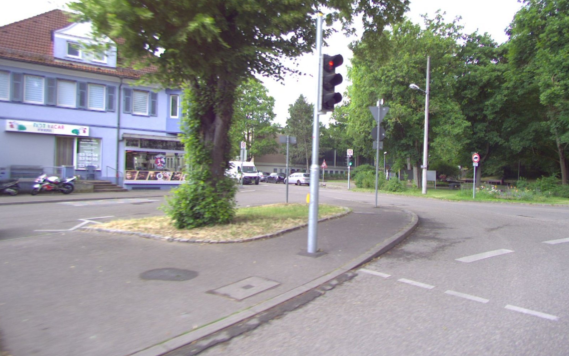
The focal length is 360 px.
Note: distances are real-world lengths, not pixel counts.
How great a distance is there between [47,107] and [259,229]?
2046 centimetres

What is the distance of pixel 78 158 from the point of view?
23110mm

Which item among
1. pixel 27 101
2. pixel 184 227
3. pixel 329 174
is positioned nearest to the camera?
pixel 184 227

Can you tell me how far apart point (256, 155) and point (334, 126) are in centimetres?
1876

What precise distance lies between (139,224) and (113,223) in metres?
0.99

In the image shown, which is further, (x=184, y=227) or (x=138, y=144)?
(x=138, y=144)

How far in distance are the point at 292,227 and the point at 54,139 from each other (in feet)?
67.3

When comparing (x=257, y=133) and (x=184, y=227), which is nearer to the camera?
(x=184, y=227)

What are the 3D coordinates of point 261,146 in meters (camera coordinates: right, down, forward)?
(-3.92, -5.33, 62.09)

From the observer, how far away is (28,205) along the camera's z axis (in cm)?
1548

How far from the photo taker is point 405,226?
8.71 meters

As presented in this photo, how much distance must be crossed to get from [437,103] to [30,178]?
28673mm

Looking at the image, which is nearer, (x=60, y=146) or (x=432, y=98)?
(x=60, y=146)

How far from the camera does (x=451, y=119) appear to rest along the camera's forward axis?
101ft

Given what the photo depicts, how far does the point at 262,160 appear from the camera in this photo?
72.8 metres

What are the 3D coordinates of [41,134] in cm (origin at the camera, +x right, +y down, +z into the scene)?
(-1451, -252, 2202)

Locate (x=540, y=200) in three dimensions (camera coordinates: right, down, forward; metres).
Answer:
(15.73, 1.33, 21.02)

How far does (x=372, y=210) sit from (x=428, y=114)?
19.1 meters

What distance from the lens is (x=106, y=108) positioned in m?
23.6

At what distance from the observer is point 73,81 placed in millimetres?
22804

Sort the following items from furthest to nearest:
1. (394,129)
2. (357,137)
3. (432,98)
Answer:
(357,137) → (394,129) → (432,98)

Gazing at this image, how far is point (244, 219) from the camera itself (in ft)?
29.9

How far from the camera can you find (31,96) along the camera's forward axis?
2188 centimetres
